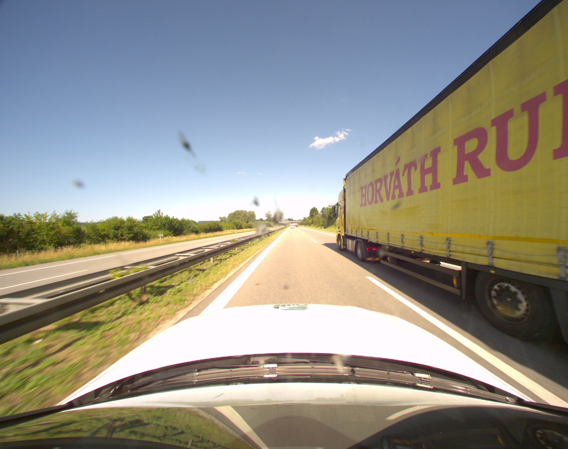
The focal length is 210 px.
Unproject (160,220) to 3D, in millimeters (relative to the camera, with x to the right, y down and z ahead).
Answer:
(-24420, -460, 40548)

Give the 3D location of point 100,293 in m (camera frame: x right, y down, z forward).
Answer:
(-2.85, 1.05, 3.22)

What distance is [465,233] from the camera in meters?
3.45

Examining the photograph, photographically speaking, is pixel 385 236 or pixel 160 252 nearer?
pixel 385 236

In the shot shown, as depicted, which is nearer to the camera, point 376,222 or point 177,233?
point 376,222

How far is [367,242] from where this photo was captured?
7896 mm

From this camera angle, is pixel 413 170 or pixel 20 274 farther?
pixel 20 274

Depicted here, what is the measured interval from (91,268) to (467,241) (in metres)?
12.9

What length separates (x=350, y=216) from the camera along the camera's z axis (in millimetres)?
10412

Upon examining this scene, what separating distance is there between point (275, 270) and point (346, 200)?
19.3 ft

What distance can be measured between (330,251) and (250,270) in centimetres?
591

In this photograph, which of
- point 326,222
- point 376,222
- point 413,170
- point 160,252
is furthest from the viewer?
point 326,222

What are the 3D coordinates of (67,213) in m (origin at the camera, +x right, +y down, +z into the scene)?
(-25.98, -1.13, 25.08)

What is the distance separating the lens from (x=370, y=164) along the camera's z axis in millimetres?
7611

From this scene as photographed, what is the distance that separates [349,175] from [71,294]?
1030cm

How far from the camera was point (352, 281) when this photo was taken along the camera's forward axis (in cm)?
565

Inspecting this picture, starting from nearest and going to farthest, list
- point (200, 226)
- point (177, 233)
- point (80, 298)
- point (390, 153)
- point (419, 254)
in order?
point (80, 298)
point (419, 254)
point (390, 153)
point (177, 233)
point (200, 226)

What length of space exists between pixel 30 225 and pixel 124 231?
31.6 feet

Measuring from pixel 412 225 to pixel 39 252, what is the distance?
3271 cm

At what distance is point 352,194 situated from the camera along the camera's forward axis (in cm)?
966

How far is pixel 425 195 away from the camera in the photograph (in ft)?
14.7

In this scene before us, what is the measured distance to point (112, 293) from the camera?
336 cm

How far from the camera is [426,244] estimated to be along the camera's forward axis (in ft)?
14.2
